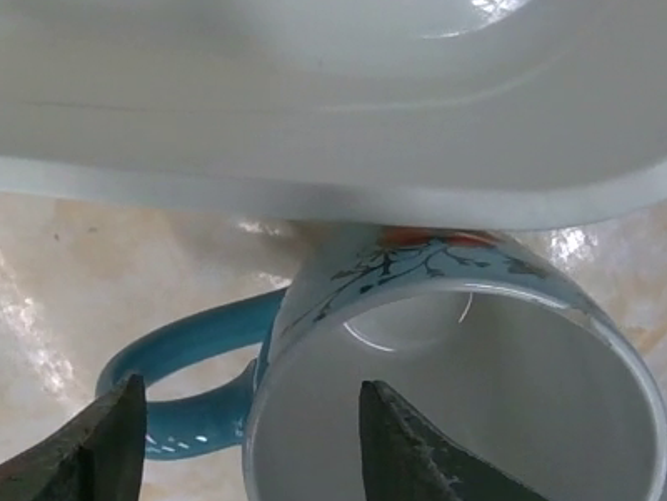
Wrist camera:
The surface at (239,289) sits 24.0 cm from the camera.
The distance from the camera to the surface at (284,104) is 21.5 cm.
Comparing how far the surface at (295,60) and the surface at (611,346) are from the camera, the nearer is the surface at (611,346).
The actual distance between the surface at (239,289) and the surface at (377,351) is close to 5.0 cm.
